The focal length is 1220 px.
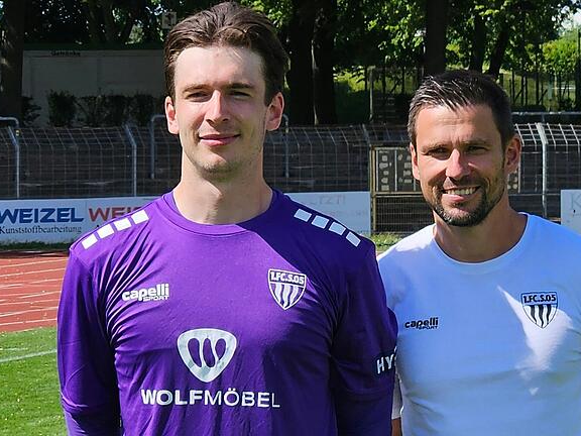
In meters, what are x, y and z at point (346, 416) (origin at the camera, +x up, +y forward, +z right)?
(-0.47, 2.87, 0.13)

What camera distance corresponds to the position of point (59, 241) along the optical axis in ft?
75.4

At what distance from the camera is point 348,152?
2600 centimetres

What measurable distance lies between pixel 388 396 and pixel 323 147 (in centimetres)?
2348

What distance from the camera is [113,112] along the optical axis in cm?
4583

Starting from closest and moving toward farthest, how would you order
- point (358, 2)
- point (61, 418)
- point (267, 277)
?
point (267, 277) < point (61, 418) < point (358, 2)

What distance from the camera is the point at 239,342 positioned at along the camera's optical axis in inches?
107

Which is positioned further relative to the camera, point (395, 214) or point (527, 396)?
point (395, 214)

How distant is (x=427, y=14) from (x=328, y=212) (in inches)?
526

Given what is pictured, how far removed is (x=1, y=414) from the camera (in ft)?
30.6

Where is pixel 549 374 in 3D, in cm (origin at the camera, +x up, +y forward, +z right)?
(-39, 302, 65)

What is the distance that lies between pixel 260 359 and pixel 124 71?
1835 inches

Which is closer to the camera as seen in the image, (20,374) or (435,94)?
(435,94)

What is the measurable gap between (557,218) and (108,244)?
22.0m

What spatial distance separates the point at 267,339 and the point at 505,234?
0.79 meters

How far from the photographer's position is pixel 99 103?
45.9 m

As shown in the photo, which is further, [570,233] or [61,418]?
[61,418]

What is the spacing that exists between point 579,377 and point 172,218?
1.11m

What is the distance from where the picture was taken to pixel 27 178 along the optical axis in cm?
2522

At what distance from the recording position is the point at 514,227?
320 cm

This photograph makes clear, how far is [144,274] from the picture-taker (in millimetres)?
2767

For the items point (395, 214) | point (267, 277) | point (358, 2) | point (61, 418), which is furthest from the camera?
point (358, 2)

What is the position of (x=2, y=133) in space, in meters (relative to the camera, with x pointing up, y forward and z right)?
(1.70, 24.64, -5.80)
